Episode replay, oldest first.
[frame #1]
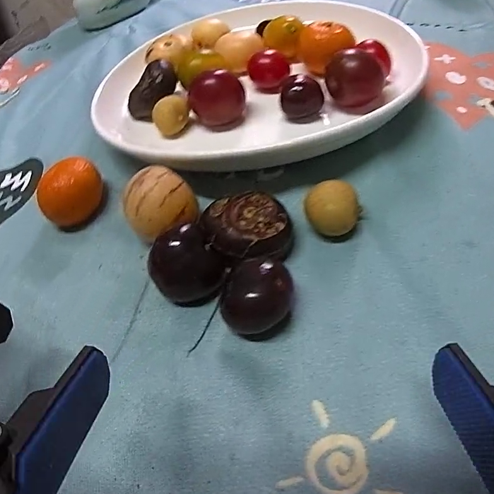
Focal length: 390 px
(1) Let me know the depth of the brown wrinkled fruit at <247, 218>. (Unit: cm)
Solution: It's 17.8 cm away.
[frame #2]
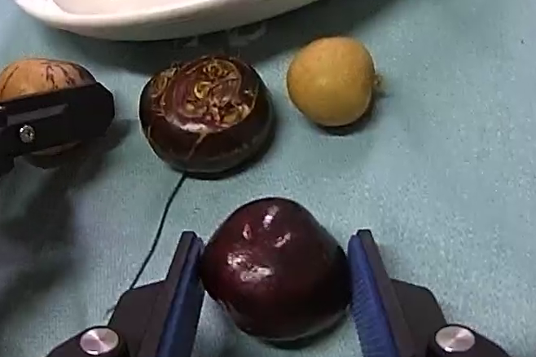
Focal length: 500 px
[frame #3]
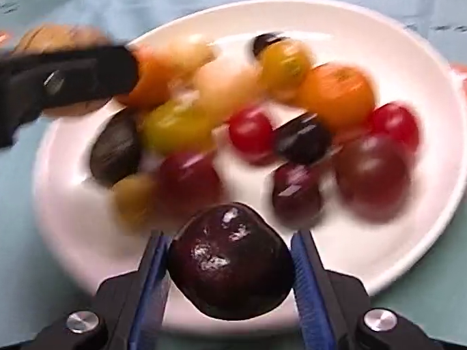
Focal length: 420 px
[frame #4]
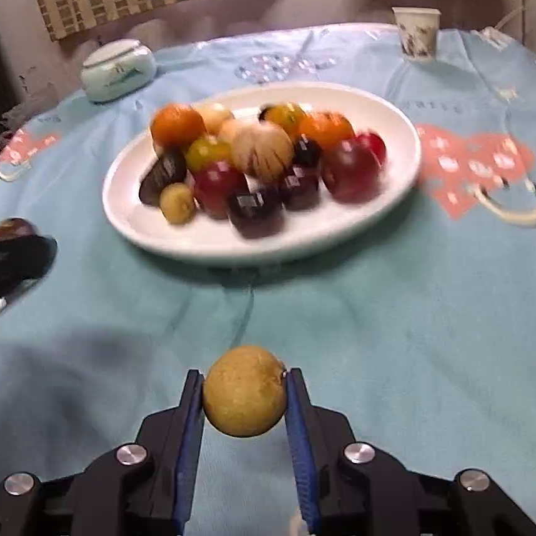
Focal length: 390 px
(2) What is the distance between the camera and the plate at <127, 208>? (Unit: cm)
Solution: I'd say 29.3 cm.
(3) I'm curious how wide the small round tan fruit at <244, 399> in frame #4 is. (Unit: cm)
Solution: Around 2.5 cm, I'd say.
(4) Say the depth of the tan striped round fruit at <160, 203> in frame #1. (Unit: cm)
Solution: I'd say 17.6 cm.
